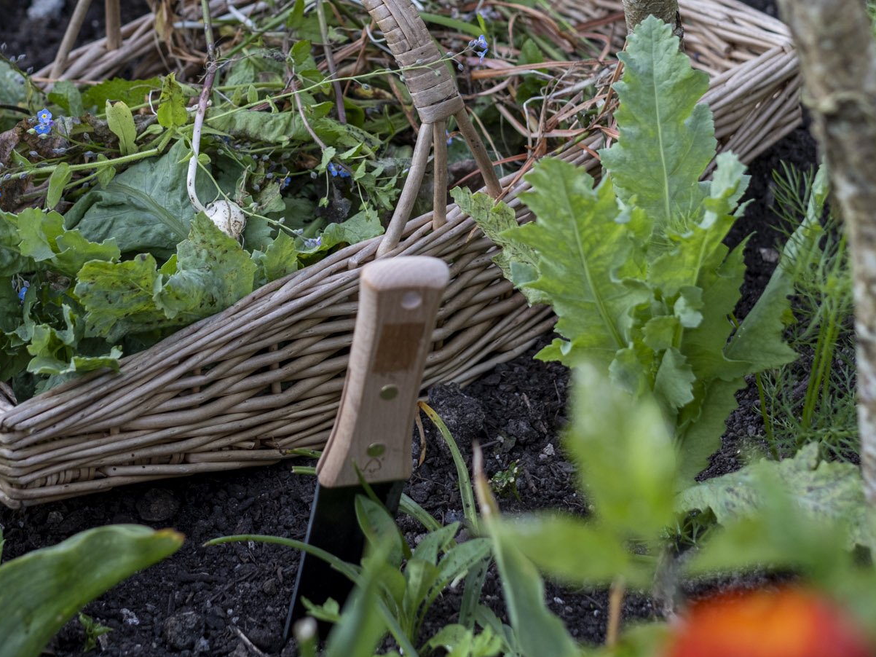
Input: Range to the green leaf @ (555, 651), in centimeters? Number only.
Output: 95.3
Input: Tell me the distance between the camera and the garden hand tool @ (372, 418). In centimeters, please. Number only.
Output: 106.1
Input: What's the distance to the spot at (657, 224) from the camera position, in centimeters? Number only.
Output: 116.3
Input: What's the distance from my viewpoint to the spot at (24, 33), in centimeters? Number only.
Output: 169.9
Input: How far from the camera would you say the spot at (269, 572) is, in centimeters? Number only.
Output: 121.7
Input: What's the depth of the spot at (380, 439) in this frame, in centimeters? Number only.
Output: 107.4
Input: Calculate the distance from the garden hand tool @ (372, 418) to the green leaf @ (555, 651). In centimeters, please. Number only.
Output: 15.8
